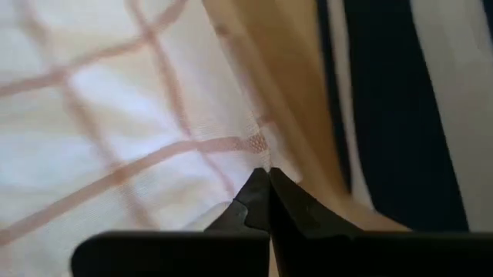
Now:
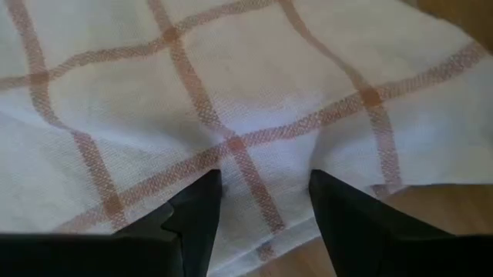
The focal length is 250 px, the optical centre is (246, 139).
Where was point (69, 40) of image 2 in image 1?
out of view
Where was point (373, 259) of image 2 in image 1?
on the gripper
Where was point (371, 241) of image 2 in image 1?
on the gripper
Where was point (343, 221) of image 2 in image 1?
on the gripper
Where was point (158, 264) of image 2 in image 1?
on the gripper
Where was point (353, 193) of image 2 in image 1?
on the gripper
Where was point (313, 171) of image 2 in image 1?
on the gripper
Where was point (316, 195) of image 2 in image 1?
on the gripper
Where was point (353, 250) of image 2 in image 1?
on the gripper
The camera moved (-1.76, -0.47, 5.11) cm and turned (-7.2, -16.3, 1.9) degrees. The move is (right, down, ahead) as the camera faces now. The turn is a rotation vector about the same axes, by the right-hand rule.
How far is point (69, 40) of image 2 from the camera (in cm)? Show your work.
Same point in image 1: out of view, so can't triangulate
Depth by eye ≈ 11.0 cm
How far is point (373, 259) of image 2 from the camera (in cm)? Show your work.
Same point in image 1: it moves with the camera, so can't triangulate
Depth by eye ≈ 6.3 cm
